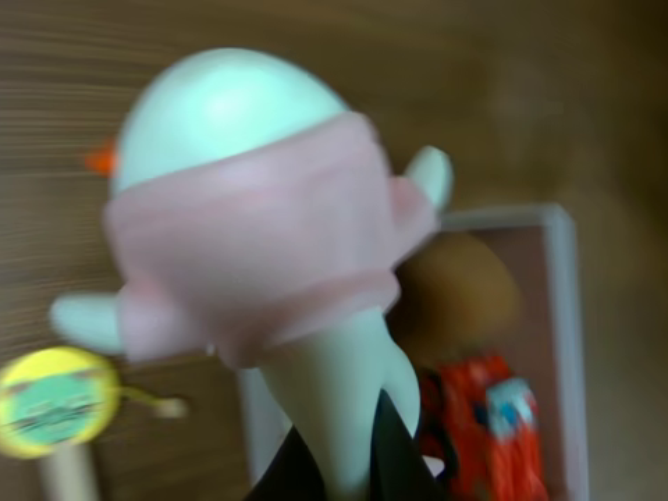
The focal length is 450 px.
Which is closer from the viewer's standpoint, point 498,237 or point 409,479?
point 409,479

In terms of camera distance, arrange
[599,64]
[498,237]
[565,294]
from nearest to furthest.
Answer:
[565,294] → [498,237] → [599,64]

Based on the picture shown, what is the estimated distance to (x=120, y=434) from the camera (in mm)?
238

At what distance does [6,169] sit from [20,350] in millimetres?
86

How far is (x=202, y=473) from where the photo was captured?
257 mm

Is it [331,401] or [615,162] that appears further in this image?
[615,162]

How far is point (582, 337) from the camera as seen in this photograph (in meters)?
0.42

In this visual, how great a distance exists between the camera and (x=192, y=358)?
25.6 cm

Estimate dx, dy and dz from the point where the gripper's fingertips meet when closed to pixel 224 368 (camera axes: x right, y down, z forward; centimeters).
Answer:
(-6.6, 3.4, 16.9)

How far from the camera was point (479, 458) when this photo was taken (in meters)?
0.28

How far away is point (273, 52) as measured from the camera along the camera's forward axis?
28.2cm

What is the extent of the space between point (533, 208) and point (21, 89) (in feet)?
1.21

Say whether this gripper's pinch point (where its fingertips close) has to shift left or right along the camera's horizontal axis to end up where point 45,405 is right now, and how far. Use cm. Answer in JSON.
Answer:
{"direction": "left", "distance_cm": 13.8}

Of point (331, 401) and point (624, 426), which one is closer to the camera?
point (331, 401)

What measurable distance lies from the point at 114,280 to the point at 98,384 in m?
0.05

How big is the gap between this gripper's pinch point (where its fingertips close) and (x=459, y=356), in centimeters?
23.4

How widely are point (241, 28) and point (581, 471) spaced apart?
1.179 feet

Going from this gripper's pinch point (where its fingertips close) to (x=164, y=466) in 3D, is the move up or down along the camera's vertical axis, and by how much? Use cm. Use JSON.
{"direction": "down", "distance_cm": 8.4}

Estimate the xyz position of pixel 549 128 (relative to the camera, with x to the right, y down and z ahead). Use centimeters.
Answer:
(19.7, -11.1, 40.4)

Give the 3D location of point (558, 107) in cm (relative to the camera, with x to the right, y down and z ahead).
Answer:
(21.0, -13.3, 41.1)

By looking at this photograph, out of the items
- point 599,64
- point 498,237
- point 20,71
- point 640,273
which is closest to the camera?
point 20,71

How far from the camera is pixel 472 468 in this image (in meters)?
0.29

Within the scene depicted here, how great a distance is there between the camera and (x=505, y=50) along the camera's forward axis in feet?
1.24

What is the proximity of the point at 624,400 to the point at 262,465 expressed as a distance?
0.39 m

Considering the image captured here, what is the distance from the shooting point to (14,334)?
0.22 metres

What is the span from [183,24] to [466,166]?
223mm

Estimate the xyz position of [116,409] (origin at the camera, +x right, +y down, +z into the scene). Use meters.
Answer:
(-0.113, 0.083, 0.238)
